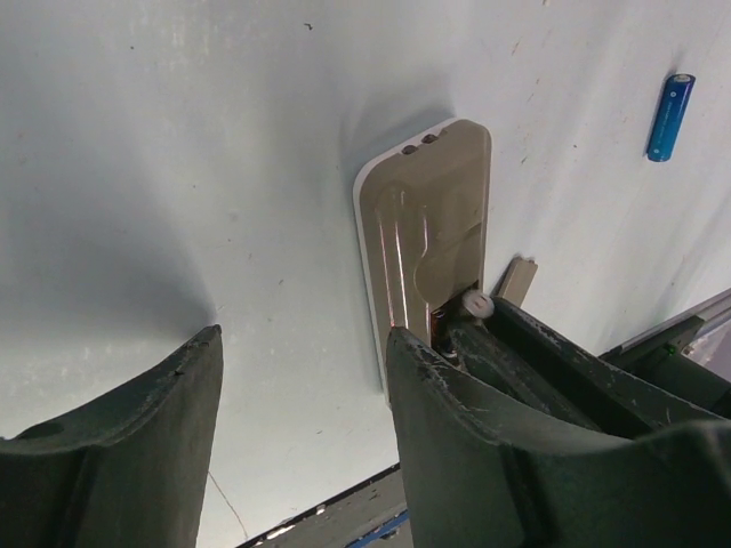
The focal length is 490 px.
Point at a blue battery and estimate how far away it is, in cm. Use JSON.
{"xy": [677, 88], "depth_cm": 22.7}
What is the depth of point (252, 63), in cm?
11.5
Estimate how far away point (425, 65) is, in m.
0.145
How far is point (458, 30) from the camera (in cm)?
14.5
